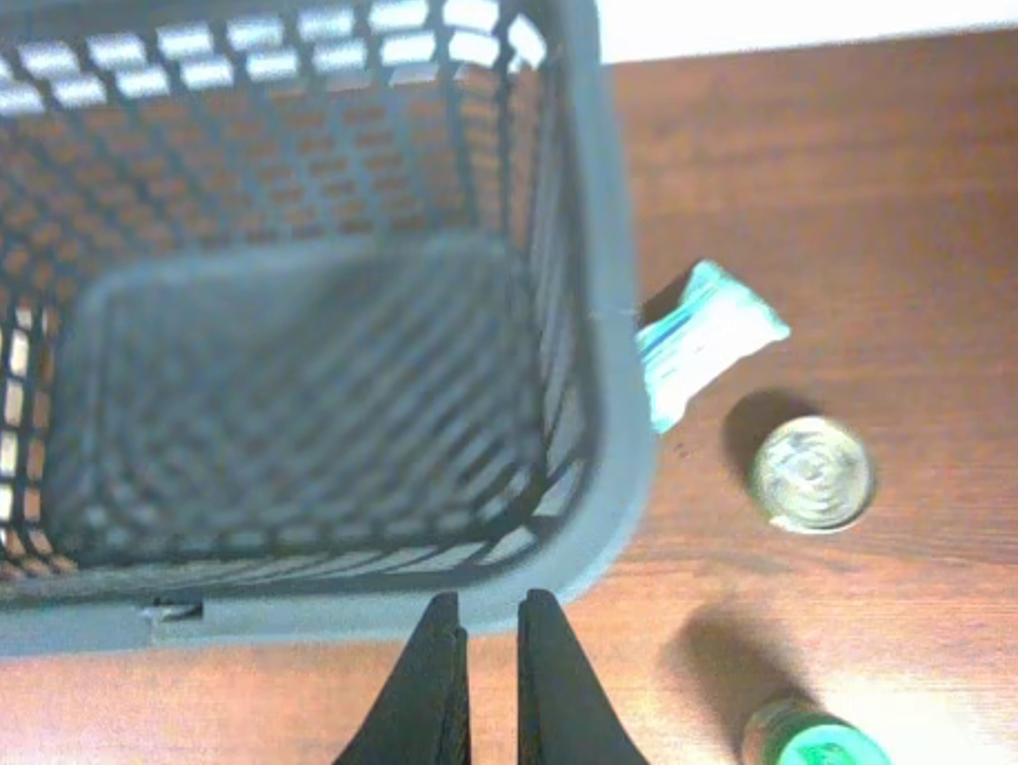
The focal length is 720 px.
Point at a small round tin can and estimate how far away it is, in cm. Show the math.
Location: (812, 468)
Edge pixels: (777, 427), (847, 524)
Span in the image = sqrt((847 - 777)**2 + (524 - 427)**2) = 120 px
Actual span ~ 7.5 cm
Depth = focal length * actual span / span in the image = 720 * 7.5 / 120 = 45.0 cm
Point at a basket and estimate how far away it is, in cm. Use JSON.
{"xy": [221, 396], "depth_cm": 53.0}
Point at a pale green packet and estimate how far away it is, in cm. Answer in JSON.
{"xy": [723, 323], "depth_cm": 50.6}
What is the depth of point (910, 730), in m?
0.457
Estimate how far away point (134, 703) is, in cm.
50.4
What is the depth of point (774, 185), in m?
0.569
